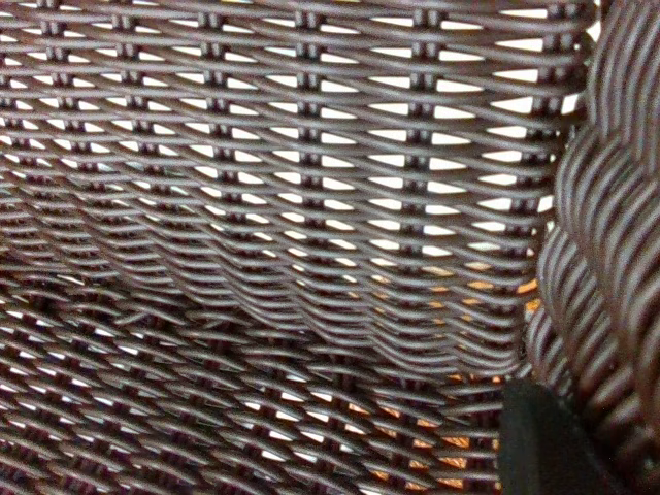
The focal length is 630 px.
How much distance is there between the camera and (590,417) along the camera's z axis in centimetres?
11.1

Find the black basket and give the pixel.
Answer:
(267, 237)

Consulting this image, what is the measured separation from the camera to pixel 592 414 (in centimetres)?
11.1

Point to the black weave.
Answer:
(454, 442)
